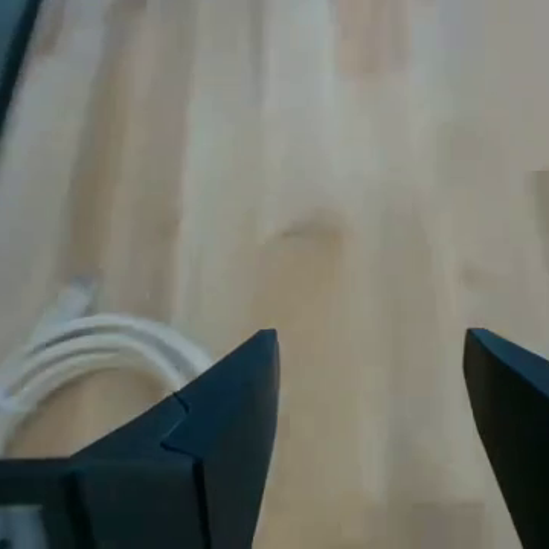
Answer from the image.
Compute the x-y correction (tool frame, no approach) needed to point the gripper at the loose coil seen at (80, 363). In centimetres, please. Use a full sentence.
The sideways and vertical offset from the gripper's axis to the loose coil seen at (80, 363) is 13.7 cm left and 7.2 cm down.

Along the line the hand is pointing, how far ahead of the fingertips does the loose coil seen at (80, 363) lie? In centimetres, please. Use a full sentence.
The gripper's remaining advance to be level with the loose coil seen at (80, 363) is 11.9 cm.

